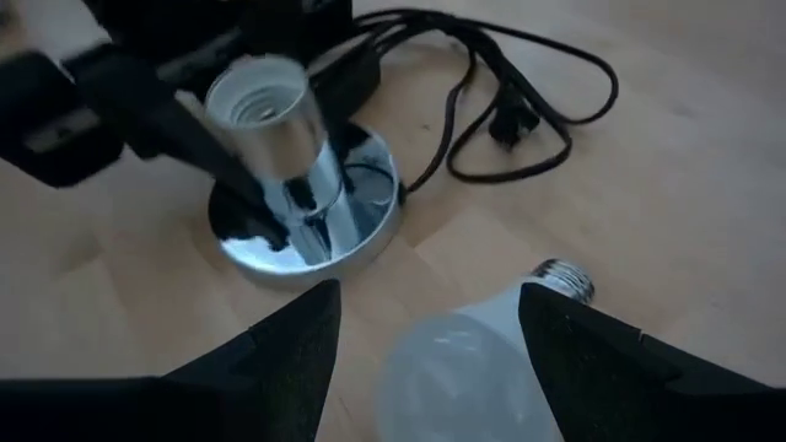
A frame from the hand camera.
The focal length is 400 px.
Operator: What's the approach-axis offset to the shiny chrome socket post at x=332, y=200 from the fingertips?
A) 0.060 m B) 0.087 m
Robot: B)
